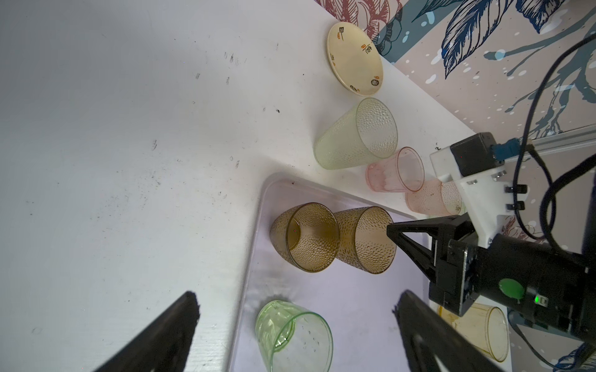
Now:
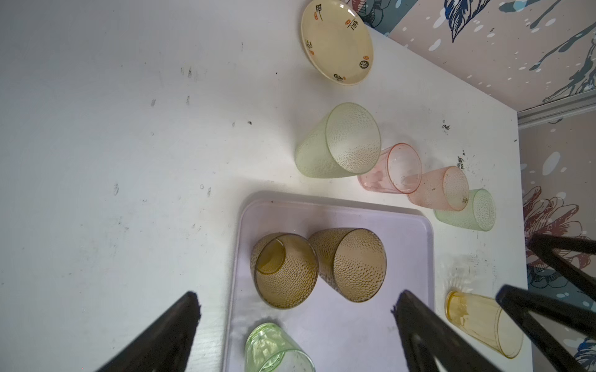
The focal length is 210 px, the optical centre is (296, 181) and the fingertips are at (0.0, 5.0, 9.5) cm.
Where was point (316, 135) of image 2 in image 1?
[345, 121]
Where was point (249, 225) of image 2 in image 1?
[270, 202]
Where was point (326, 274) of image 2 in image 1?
[345, 248]
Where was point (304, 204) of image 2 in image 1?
[320, 190]
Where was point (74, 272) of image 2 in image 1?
[102, 216]
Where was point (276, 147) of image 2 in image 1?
[298, 137]
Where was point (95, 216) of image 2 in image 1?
[131, 166]
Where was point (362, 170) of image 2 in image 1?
[382, 156]
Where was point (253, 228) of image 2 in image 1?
[273, 205]
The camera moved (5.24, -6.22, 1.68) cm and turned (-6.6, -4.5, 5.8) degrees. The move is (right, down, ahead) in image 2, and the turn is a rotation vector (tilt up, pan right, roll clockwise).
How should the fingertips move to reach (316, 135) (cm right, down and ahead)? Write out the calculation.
Match in image 1: (345, 121)
Lens distortion: small
Corrected for the turn = (345, 121) rotated by (6.6, 4.5, -5.8) degrees = (357, 86)
Shift in y = 86 − 135 = -49 px
Pixels from centre = 86 − 181 = -95 px
Depth = (focal length × move down − pixels from centre × move ahead) / shift = (210 × (-6.22) − (-95) × 1.68) / (-49) = (-1306.2 − (-159.6)) / (-49) = -1146.6 / (-49) = 23.4 cm
Right of the camera ≈ 2.3 cm
Down from the camera ≈ -4.8 cm
From the fingertips = (right, down, depth) − fingertips = (2.3, -4.8, 23.4) − (0.0, 5.0, 9.5) = (2.3, -9.8, 13.9) cm
If I closed now, would that point be between the fingertips? no
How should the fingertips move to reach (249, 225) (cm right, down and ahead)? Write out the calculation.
Match in image 1: (270, 202)
Lens distortion: small
Corrected for the turn = (270, 202) rotated by (6.6, 4.5, -5.8) degrees = (288, 179)
Shift in y = 179 − 225 = -46 px
Pixels from centre = 179 − 181 = -2 px
Depth = (focal length × move down − pixels from centre × move ahead) / shift = (210 × (-6.22) − (-2) × 1.68) / (-46) = (-1306.2 − (-3.36)) / (-46) = -1302.84 / (-46) = 28.3 cm
Right of the camera ≈ -6.4 cm
Down from the camera ≈ 5.5 cm
From the fingertips = (right, down, depth) − fingertips = (-6.4, 5.5, 28.3) − (0.0, 5.0, 9.5) = (-6.4, 0.5, 18.8) cm
If I closed now, would that point be between the fingertips? no
